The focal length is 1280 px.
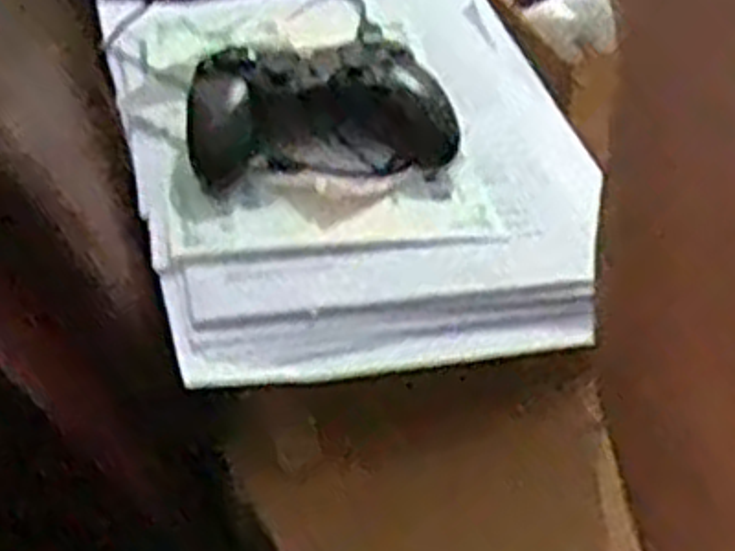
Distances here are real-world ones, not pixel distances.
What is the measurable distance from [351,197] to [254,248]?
0.066 m

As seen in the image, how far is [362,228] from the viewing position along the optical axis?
0.681m

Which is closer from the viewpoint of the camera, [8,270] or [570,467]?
[8,270]

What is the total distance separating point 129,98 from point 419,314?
0.817 feet

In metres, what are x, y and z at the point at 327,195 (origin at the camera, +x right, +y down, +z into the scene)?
(-0.021, -0.043, 0.693)

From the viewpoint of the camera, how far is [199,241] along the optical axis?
2.163ft

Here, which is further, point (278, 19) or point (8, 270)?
point (278, 19)

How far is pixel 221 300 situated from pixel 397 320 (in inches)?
3.47

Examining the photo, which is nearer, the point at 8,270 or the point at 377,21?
the point at 8,270

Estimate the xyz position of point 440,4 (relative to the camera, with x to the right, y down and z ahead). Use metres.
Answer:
(0.049, -0.182, 0.864)

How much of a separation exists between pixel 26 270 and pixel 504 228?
0.251 meters

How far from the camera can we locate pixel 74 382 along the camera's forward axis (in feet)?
2.131

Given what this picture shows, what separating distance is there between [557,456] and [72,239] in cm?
38.8

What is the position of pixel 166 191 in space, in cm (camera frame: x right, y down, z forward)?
(-10.8, -4.5, 68.6)

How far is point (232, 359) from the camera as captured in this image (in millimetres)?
606

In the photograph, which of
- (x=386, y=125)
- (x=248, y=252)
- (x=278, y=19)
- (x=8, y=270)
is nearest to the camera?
(x=8, y=270)

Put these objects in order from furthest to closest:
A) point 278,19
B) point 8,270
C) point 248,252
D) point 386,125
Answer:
point 278,19, point 386,125, point 248,252, point 8,270

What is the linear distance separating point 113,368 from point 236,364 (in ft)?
0.301

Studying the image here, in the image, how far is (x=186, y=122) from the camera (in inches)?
28.21

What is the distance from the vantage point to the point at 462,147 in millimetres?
730

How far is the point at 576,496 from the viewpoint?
2.833 feet

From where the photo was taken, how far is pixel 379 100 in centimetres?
73.2

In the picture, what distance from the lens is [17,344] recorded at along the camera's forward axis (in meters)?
0.615
